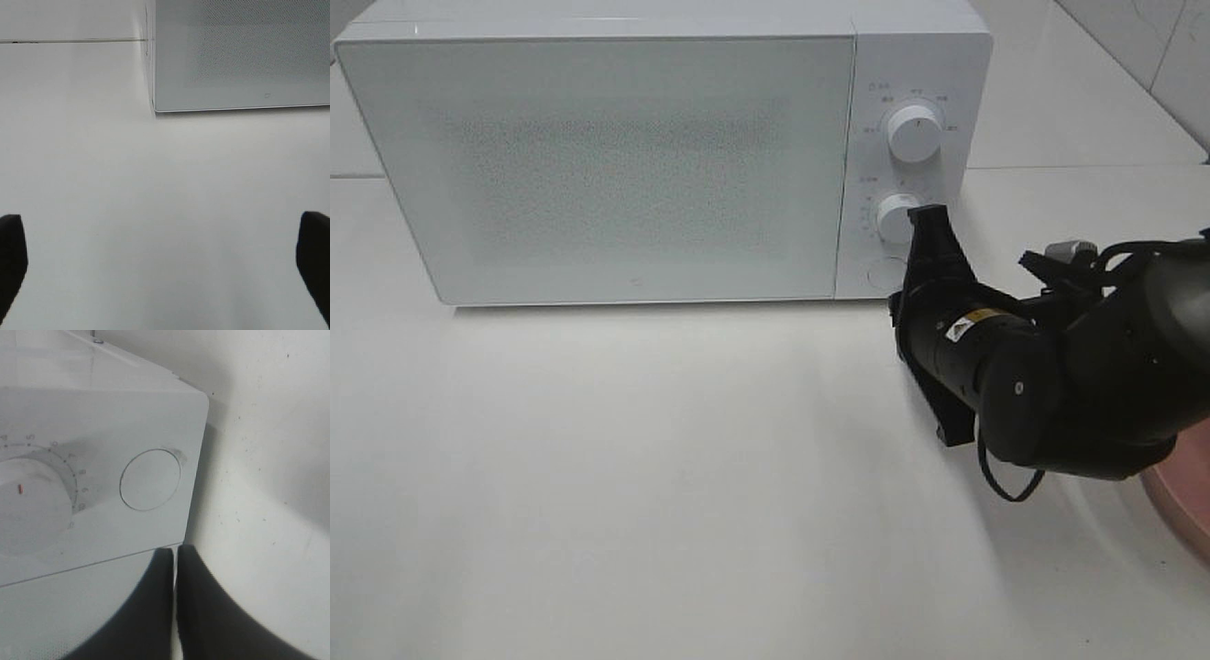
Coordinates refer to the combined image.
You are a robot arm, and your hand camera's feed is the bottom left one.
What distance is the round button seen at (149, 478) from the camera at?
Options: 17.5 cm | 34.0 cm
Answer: 17.5 cm
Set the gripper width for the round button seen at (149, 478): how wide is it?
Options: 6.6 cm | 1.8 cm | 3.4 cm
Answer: 3.4 cm
